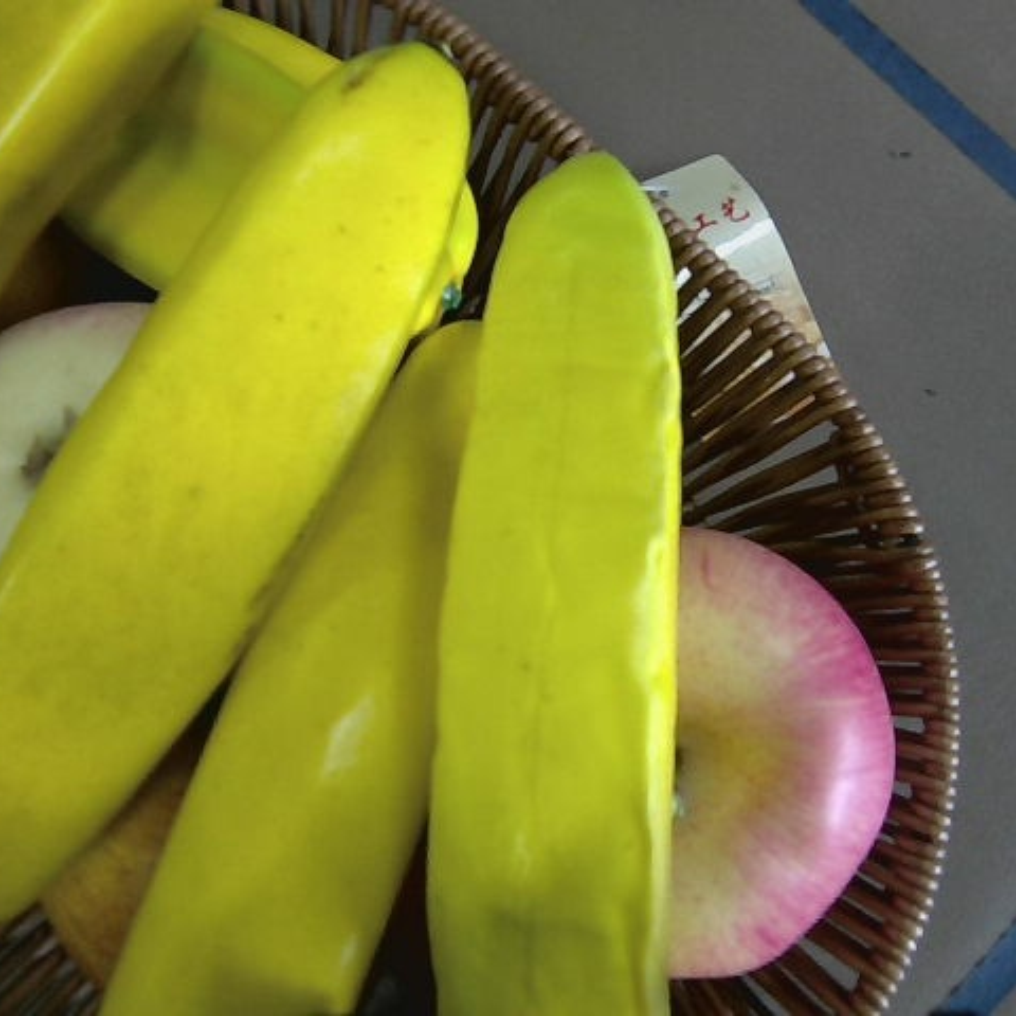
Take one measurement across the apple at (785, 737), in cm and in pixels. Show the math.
True size ~ 6.6 cm
Opposite edges: (779, 954), (790, 565)
Size in pixels = sqrt((790 - 779)**2 + (954 - 565)**2) = 389 px
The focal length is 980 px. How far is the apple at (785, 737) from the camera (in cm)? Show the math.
Depth = focal length * true size / size in pixels = 980 * 6.6 / 389 = 16.6 cm
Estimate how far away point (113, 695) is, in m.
0.142
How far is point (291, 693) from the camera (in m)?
0.145
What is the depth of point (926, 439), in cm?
25.2
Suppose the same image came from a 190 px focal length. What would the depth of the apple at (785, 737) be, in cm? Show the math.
Depth = focal length * true size / size in pixels = 190 * 6.6 / 389 = 3.2 cm
